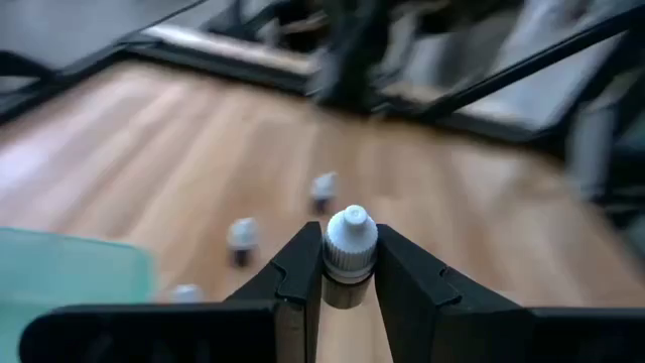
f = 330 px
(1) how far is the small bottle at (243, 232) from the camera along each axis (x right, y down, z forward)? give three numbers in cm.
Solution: (-6.4, 3.7, 25.4)
